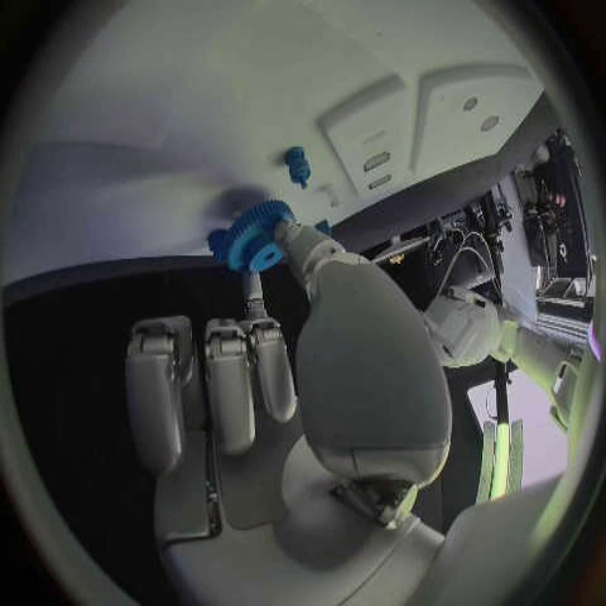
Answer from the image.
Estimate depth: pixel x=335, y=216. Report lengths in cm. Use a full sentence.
Judging by eye, pixel x=335, y=216 is 22.4 cm from the camera.

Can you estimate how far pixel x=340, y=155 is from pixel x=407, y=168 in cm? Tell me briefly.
Straight-line distance, pixel x=407, y=168 to pixel x=340, y=155: 9.6 cm.

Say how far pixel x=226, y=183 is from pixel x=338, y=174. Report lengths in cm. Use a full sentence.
Going straight from pixel x=226, y=183 to pixel x=338, y=174 covers 9.6 cm.

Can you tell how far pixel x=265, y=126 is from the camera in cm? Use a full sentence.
Seen from the camera, pixel x=265, y=126 lies at a depth of 7.2 cm.

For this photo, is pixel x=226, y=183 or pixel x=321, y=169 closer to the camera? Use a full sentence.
For pixel x=226, y=183 versus pixel x=321, y=169, closer to the camera is pixel x=226, y=183.

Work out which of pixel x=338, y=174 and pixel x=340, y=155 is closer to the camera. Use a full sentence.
In this photo, of pixel x=338, y=174 and pixel x=340, y=155, the one closer to the camera is pixel x=340, y=155.

